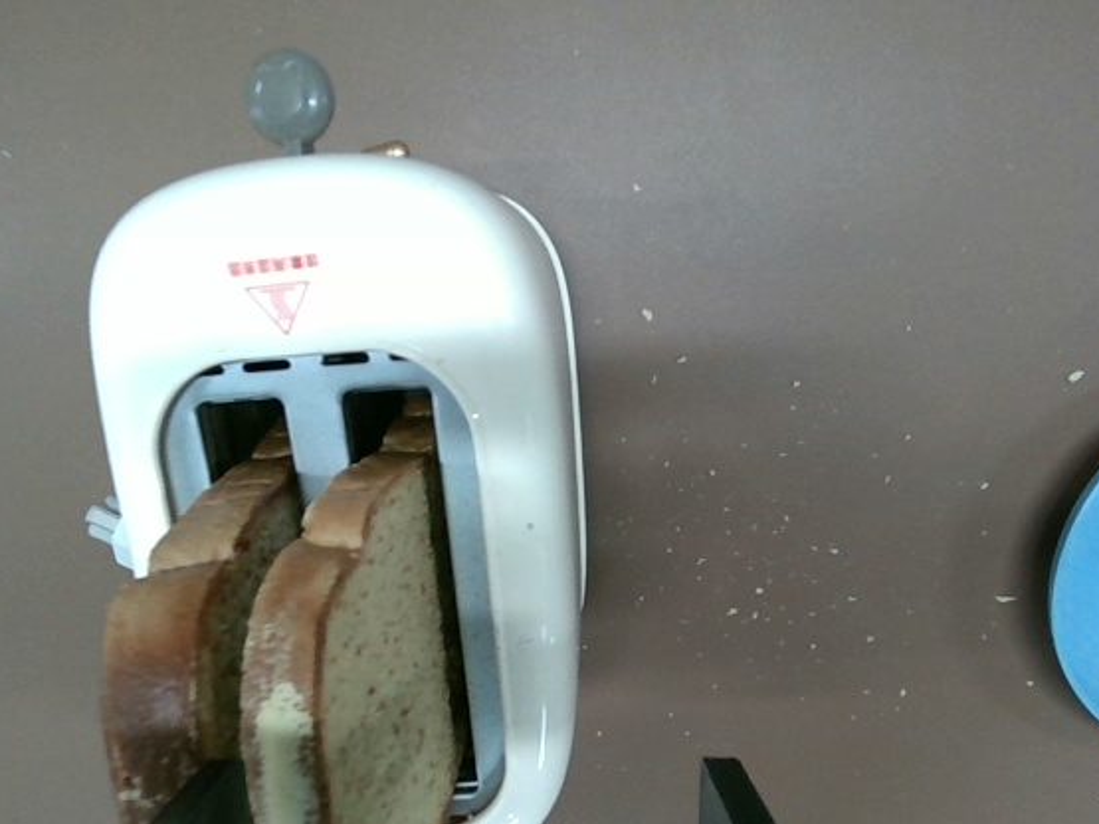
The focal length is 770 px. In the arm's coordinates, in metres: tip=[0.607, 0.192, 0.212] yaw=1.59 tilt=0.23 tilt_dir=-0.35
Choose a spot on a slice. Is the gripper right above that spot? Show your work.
Slice: at (349, 733)
Where the gripper would land: (506, 637)
Gap right in the picture: about -0.028 m
Gap up in the picture: about 0.009 m (as if seen from straight overhead; perspective puts the point's pixel below the landing spot)
Picture right, in the arm's axes = (cos(yaw), sin(yaw)) = (cos(1.59), sin(1.59)) = (-0.019, 1.000)
Picture up, in the arm's axes = (-sin(yaw), cos(yaw)) = (-1.000, -0.019)
Move = gap right * picture right + gap up * picture up = -0.028 * (-0.019, 1.000) + 0.009 * (-1.000, -0.019) = (-0.008, -0.028) m
New position = tip + move = (0.607, 0.192) + (-0.008, -0.028) = (0.599, 0.164) m
Distance to move = sqrt((-0.008)^2 + (-0.028)^2) = 0.029 m
Lined up (within 0.02 m)? 0.029 >= 0.02, so no
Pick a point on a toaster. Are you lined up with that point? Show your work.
Toaster: at (305, 288)
Where the gripper would land: (506, 637)
Gap right in the picture: about -0.049 m
Gap up in the picture: about 0.099 m
Picture right, in the arm's axes = (cos(yaw), sin(yaw)) = (cos(1.59), sin(1.59)) = (-0.019, 1.000)
Picture up, in the arm's axes = (-sin(yaw), cos(yaw)) = (-1.000, -0.019)
Move = gap right * picture right + gap up * picture up = -0.049 * (-0.019, 1.000) + 0.099 * (-1.000, -0.019) = (-0.098, -0.051) m
New position = tip + move = (0.607, 0.192) + (-0.098, -0.051) = (0.509, 0.141) m
Distance to move = sqrt((-0.098)^2 + (-0.051)^2) = 0.110 m
Lined up (within 0.02 m)? 0.110 >= 0.02, so no
